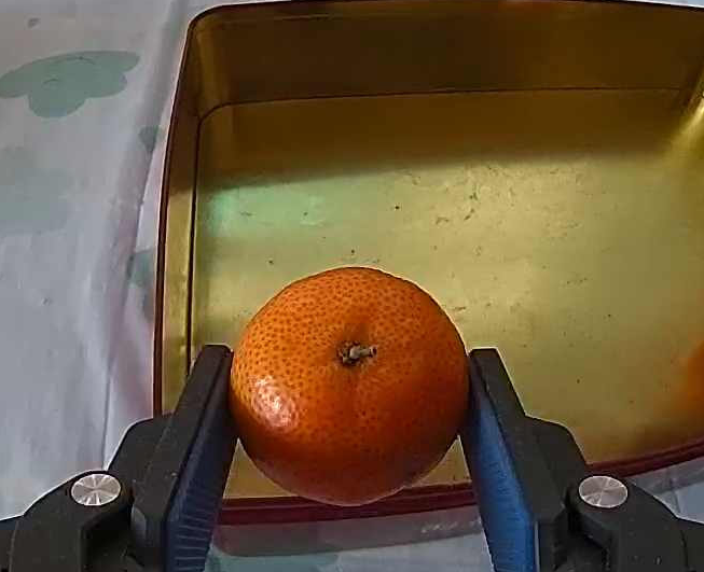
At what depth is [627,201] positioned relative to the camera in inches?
9.50

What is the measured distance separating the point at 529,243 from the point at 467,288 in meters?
0.031

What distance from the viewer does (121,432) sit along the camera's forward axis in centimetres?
18.7

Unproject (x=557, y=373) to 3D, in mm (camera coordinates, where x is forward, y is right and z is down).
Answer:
(202, 65, 29)

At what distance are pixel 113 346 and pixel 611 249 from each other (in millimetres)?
175

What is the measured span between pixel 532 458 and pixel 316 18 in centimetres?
19.2

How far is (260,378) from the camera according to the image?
0.104 m

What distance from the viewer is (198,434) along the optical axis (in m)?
0.094

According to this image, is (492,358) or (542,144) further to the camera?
(542,144)

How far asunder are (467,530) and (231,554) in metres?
0.065

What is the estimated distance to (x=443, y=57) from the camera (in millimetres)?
252

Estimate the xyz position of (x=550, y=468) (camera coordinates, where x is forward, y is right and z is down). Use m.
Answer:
(0.086, 0.027, 0.026)

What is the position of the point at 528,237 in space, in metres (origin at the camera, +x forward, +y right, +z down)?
(0.230, 0.063, -0.016)

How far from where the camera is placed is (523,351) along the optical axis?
20.6 cm

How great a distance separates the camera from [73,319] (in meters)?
0.206

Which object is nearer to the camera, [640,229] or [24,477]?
[24,477]

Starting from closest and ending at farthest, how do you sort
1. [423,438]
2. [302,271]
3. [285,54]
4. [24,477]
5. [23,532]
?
[23,532]
[423,438]
[24,477]
[302,271]
[285,54]

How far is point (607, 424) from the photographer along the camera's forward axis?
0.630 feet

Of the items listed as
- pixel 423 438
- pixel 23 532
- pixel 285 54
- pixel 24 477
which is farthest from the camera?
pixel 285 54

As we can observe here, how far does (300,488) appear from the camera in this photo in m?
0.106

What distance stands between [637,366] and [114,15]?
285 mm

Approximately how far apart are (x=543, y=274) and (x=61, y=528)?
0.605ft

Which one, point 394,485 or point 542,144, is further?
point 542,144
